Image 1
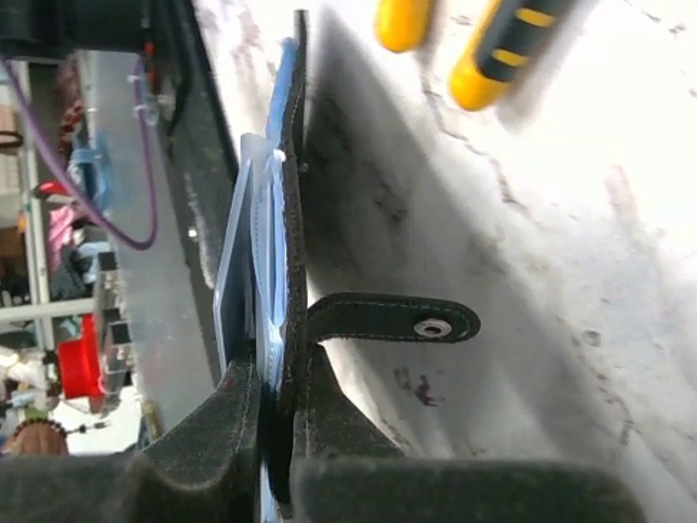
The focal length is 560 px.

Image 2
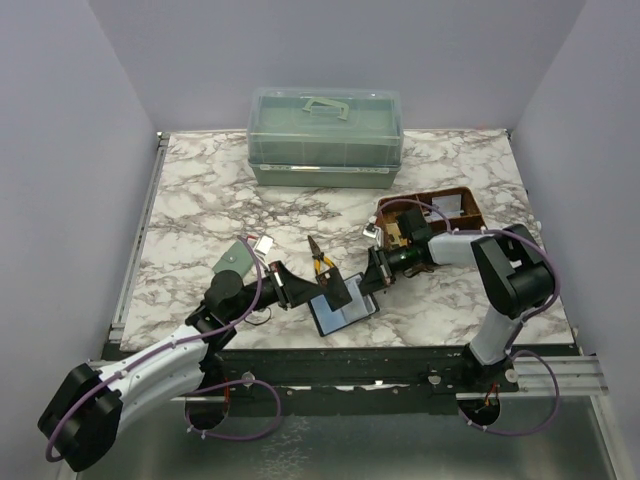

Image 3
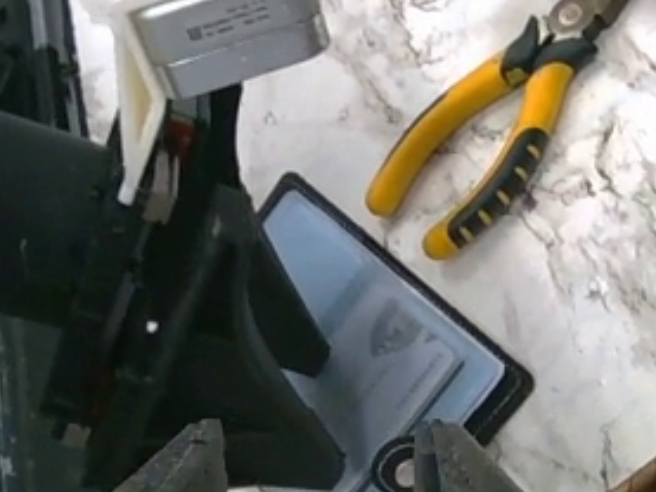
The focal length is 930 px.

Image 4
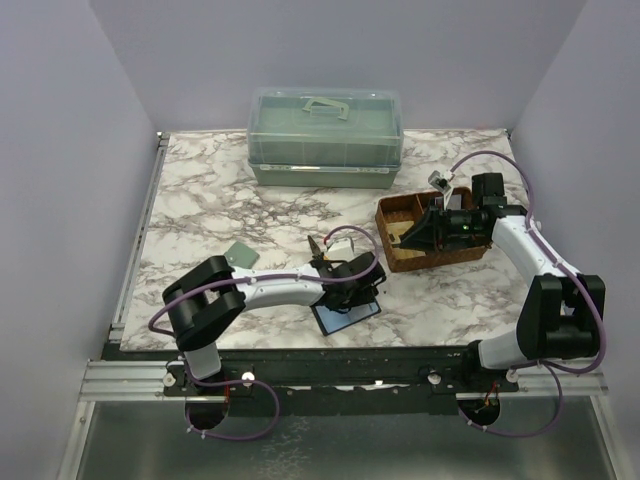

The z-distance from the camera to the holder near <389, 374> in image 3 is 343 mm.
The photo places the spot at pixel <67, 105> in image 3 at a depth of 568 mm.
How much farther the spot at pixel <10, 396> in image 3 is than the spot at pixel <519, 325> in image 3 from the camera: 162 mm.
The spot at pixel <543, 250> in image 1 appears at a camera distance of 134 mm.
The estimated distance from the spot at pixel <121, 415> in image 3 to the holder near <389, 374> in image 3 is 121 mm.
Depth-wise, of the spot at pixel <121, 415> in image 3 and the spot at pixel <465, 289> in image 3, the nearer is the spot at pixel <121, 415> in image 3.
